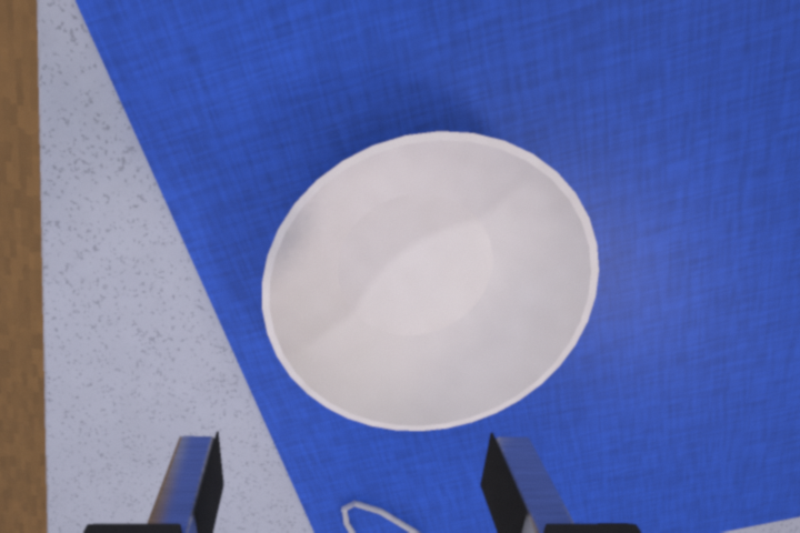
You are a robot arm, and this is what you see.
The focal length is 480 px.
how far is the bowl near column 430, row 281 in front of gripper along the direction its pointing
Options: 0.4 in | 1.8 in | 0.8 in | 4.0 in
4.0 in

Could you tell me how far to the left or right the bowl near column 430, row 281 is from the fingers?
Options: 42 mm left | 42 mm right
42 mm right

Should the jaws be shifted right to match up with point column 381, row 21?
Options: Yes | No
Yes

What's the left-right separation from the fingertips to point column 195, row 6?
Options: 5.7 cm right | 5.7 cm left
5.7 cm left

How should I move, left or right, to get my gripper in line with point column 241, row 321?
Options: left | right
left

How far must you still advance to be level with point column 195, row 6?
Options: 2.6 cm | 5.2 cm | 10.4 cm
10.4 cm

